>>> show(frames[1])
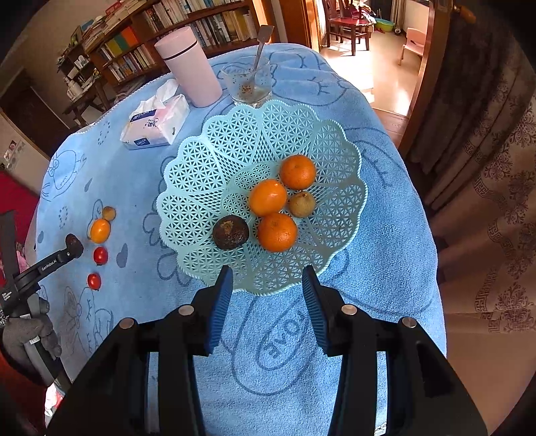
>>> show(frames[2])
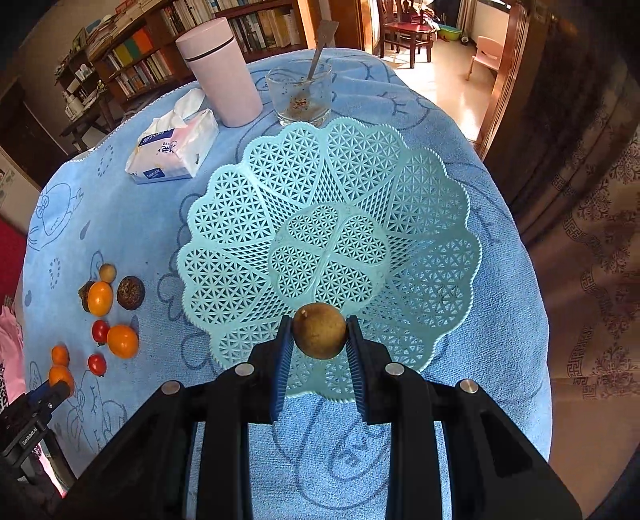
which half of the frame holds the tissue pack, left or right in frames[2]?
Left
